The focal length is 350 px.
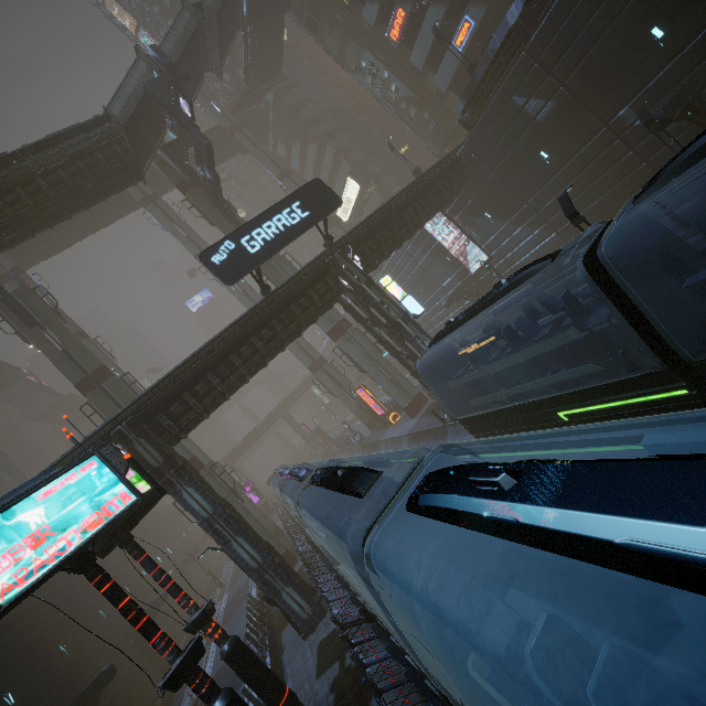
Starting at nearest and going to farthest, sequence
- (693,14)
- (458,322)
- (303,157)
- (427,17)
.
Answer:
(458,322) < (693,14) < (427,17) < (303,157)

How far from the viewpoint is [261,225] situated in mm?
16859

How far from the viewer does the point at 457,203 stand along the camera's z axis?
1097 inches

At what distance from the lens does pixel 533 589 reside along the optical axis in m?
4.38

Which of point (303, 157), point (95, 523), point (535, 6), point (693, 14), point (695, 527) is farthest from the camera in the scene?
point (303, 157)

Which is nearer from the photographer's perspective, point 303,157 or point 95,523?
point 95,523

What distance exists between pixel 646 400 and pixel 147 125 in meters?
35.0

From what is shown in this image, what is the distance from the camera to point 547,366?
11.9 meters

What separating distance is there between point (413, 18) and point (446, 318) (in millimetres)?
26677

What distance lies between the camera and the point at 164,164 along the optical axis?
3023 centimetres

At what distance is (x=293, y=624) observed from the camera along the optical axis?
48.8 feet

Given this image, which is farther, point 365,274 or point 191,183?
point 191,183

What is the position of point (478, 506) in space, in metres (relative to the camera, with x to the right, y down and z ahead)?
(1.00, 1.22, 2.81)

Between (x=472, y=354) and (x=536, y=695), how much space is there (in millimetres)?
8613

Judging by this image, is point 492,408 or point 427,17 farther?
point 427,17

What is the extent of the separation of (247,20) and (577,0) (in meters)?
32.8

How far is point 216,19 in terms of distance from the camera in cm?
2906

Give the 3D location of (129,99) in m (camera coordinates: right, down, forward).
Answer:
(-15.92, -18.04, 25.16)

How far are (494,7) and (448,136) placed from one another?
1063 centimetres

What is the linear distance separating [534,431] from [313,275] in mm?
13100

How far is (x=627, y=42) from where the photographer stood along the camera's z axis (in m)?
16.5

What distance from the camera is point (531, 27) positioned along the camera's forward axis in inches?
728

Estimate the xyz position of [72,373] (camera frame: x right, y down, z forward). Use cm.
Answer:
(-1904, 138, 2394)
